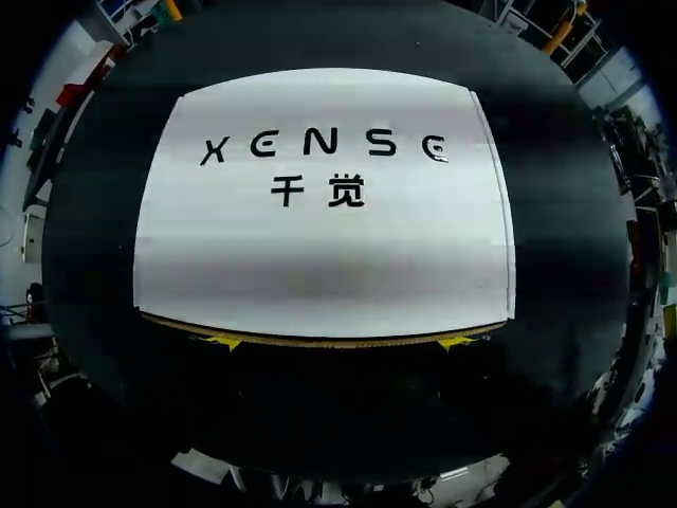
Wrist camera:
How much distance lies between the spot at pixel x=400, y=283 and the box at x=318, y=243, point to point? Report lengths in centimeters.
3.4 centimeters
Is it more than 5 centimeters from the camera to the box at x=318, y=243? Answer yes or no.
yes
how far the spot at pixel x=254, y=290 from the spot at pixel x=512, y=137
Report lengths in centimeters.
22.7 centimeters
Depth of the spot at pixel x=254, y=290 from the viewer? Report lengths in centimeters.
8.1 centimeters
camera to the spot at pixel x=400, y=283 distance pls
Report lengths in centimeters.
8.0 centimeters
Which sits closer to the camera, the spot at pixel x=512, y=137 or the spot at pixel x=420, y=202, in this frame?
the spot at pixel x=420, y=202
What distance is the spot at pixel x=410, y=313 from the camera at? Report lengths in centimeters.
7.9 centimeters
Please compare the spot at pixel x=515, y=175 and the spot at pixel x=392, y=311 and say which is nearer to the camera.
the spot at pixel x=392, y=311
